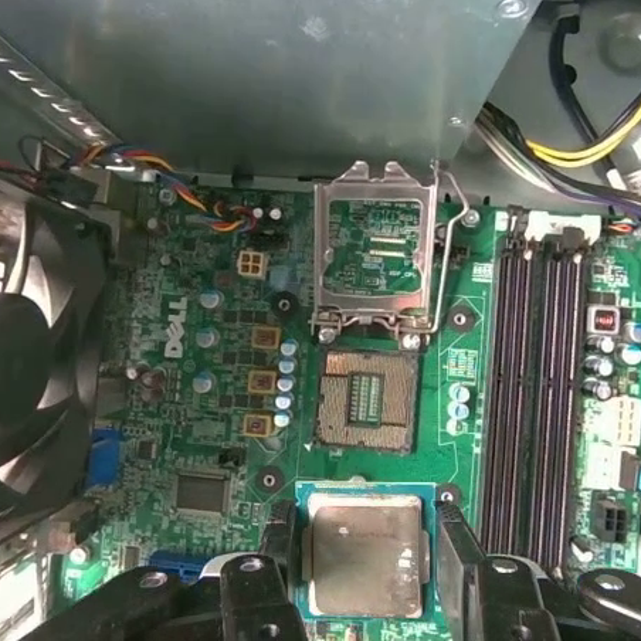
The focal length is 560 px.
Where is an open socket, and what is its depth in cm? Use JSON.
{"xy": [368, 400], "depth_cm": 23.6}
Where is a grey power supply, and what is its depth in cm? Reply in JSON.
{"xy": [227, 47], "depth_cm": 14.0}
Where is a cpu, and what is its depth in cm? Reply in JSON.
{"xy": [365, 559], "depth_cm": 14.9}
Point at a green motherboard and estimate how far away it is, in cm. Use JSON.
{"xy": [213, 386], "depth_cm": 23.8}
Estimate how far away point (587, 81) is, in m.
0.251
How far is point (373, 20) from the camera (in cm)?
12.3
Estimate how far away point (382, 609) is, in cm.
14.9
